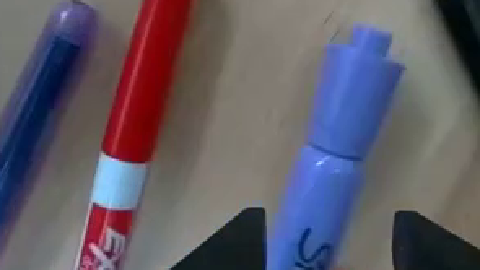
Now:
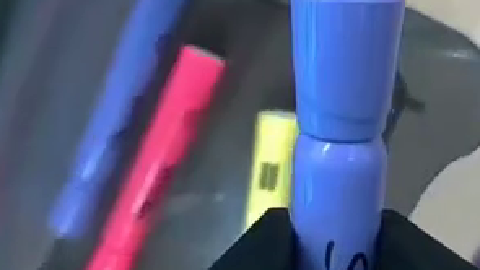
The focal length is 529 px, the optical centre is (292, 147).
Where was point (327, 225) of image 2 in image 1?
moved
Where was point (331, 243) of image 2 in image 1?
moved
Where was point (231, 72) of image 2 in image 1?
out of view
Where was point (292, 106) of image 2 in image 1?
out of view
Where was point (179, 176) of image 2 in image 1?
out of view
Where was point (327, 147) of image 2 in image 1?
moved
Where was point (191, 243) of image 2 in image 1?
out of view
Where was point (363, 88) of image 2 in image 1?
moved
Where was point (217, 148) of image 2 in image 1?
out of view
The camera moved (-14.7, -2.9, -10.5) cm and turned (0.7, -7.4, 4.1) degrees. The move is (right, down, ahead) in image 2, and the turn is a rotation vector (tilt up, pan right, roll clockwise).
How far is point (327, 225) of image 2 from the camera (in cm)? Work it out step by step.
Match in image 1: it moved, so can't triangulate
Estimated depth: about 8.8 cm
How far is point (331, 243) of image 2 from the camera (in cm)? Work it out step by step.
Match in image 1: it moved, so can't triangulate
Estimated depth: about 8.8 cm
